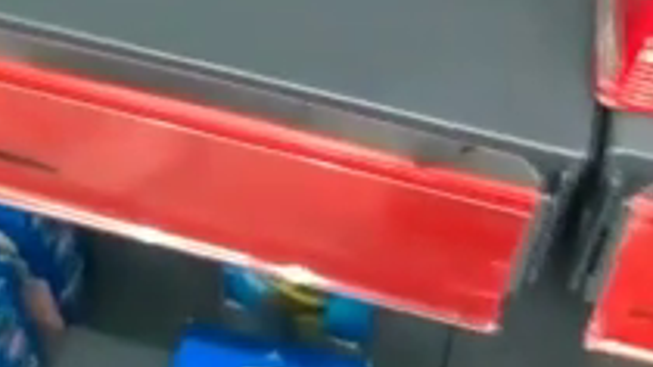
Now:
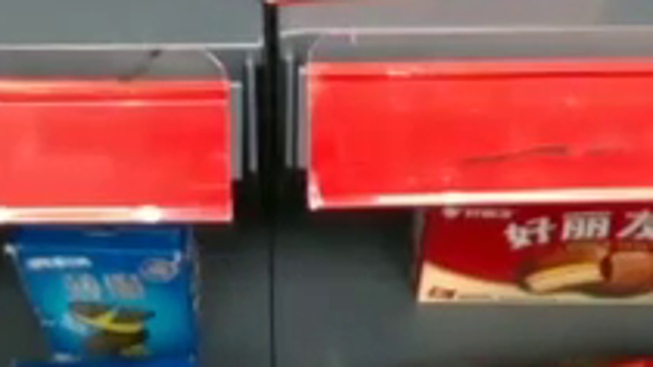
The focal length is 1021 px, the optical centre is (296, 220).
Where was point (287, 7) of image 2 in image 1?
[623, 117]
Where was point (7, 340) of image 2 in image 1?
[183, 271]
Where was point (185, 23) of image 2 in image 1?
[499, 110]
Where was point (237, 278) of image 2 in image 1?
hidden
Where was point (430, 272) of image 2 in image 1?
hidden
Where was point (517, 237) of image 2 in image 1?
out of view
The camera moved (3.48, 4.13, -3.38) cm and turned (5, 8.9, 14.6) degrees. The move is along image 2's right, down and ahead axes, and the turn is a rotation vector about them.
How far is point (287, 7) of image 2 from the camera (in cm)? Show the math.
Match in image 1: (623, 117)
Lens distortion: small
Without the rotation = (623, 117) rotated by (-5, -8.9, -14.6) degrees = (431, 152)
Parallax in y = 152 - 7 = 145 px
Pixels from centre = 152 - 220 = -68 px
Depth = (focal length * move down - pixels from centre * move ahead) / parallax = (1021 * 4.13 - (-68) * (-3.38)) / 145 = (4216.73 - 229.84) / 145 = 3986.89 / 145 = 27.5 cm
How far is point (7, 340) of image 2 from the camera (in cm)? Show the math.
Match in image 1: (183, 271)
Lens distortion: small
Without the rotation = (183, 271) rotated by (-5, -8.9, -14.6) degrees = (47, 412)
Parallax in y = 412 - 340 = 72 px
Pixels from centre = 412 - 220 = 192 px
Depth = (focal length * move down - pixels from centre * move ahead) / parallax = (1021 * 4.13 - 192 * (-3.38)) / 72 = (4216.73 - (-648.96)) / 72 = 4865.69 / 72 = 67.6 cm
